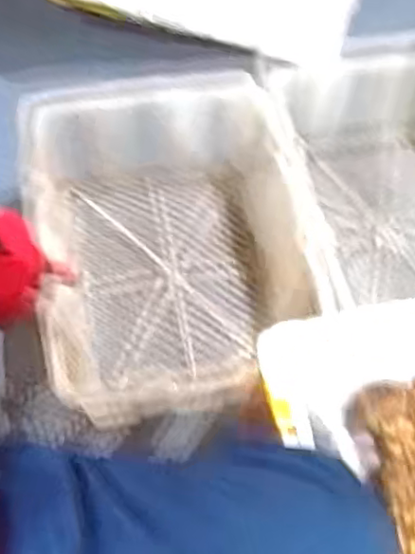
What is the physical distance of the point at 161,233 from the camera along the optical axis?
1022 millimetres

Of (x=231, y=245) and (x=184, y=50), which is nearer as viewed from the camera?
(x=231, y=245)

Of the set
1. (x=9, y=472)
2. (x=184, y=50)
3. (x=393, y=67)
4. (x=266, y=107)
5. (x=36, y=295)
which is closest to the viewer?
(x=9, y=472)

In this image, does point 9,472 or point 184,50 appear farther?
point 184,50

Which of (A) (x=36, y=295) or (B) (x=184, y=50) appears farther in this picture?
(B) (x=184, y=50)

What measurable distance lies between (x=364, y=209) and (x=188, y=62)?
43.1cm

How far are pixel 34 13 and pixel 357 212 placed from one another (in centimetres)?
79.1

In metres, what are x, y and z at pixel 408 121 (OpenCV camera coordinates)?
(0.349, -0.267, 1.126)

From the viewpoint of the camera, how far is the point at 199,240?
1.02m

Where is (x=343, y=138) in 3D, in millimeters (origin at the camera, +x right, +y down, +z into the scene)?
(236, -238, 1129)

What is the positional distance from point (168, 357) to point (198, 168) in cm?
33.0

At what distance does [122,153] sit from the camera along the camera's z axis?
41.46 inches

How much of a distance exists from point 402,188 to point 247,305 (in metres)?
0.34

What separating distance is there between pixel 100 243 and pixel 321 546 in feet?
2.43

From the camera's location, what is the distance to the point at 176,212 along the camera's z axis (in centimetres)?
104.2

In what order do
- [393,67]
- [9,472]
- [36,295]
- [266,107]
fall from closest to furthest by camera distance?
1. [9,472]
2. [36,295]
3. [266,107]
4. [393,67]

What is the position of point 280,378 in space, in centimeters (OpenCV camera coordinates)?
(7.3, 10.1, 62.4)

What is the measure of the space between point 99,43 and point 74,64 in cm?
7.5

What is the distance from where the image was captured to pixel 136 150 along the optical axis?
3.436 feet

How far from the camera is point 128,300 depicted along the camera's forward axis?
96.4 cm

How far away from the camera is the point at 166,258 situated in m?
0.99

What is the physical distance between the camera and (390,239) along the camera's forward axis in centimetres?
102.8

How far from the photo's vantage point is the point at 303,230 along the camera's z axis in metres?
0.92
